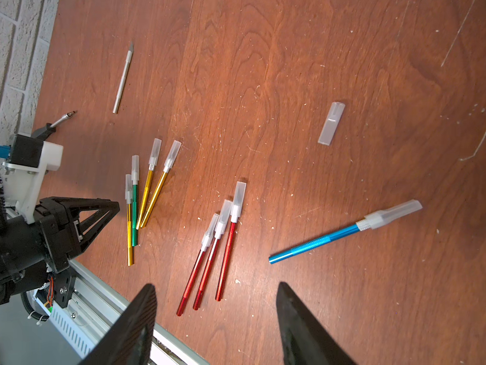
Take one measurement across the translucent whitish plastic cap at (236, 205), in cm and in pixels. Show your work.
True size ≈ 4.8 cm
Edges: (234, 222), (241, 182)
Apparent size = √((241 − 234)² + (222 − 182)²) = 41 px
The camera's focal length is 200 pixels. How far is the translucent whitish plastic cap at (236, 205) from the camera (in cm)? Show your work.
Distance = focal length × true size ÷ apparent size = 200 × 4.8 ÷ 41 = 23.4 cm
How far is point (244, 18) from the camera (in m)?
0.28
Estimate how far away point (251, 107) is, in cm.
26.3
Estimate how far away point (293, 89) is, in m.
0.24
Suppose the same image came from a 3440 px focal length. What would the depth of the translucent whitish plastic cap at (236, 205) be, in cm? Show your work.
Distance = focal length × true size ÷ apparent size = 3440 × 4.8 ÷ 41 = 402.7 cm
